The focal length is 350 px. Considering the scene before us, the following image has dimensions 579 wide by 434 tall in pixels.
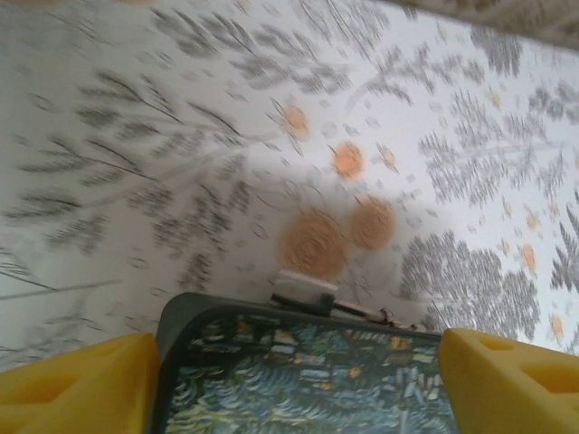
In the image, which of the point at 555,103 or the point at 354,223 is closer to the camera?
the point at 354,223

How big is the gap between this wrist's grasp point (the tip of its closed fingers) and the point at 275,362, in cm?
0.8

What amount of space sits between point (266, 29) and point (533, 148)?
22.7 cm

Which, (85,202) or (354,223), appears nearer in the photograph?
(85,202)

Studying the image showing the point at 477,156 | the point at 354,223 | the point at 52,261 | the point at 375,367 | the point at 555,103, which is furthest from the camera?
the point at 555,103

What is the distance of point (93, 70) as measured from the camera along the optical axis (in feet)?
0.50

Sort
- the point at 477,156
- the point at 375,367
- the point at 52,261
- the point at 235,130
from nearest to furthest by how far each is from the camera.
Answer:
1. the point at 375,367
2. the point at 52,261
3. the point at 235,130
4. the point at 477,156

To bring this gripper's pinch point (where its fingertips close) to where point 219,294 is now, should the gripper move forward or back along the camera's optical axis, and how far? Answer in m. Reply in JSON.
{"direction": "forward", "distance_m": 0.072}

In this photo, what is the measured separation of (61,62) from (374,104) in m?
0.16

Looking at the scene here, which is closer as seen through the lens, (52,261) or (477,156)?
(52,261)

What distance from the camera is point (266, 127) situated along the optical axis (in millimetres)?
184

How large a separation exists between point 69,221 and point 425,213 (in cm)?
19.3

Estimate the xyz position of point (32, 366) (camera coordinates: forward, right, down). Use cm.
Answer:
(7.2, -5.4, 3.1)

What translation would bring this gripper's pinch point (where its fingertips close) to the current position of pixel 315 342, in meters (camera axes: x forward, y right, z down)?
(0.004, 0.005, 0.000)

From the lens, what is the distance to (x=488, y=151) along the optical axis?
25.3 cm

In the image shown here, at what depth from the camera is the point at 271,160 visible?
0.18 metres

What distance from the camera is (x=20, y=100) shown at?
0.14m

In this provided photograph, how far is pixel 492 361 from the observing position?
0.230 feet

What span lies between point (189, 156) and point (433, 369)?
5.28 inches

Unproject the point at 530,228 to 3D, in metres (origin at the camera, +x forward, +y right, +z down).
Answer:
(0.264, 0.180, 0.008)

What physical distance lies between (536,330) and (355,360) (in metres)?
0.22

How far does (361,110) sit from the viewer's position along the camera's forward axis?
0.21 meters

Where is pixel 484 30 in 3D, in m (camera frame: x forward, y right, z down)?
(0.267, 0.147, -0.144)

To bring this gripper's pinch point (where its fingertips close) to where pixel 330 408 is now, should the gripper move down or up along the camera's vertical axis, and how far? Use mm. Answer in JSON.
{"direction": "down", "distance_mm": 21}

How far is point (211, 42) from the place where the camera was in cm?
17.7

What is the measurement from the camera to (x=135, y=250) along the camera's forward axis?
0.15 meters

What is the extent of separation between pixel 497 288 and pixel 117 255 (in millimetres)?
238
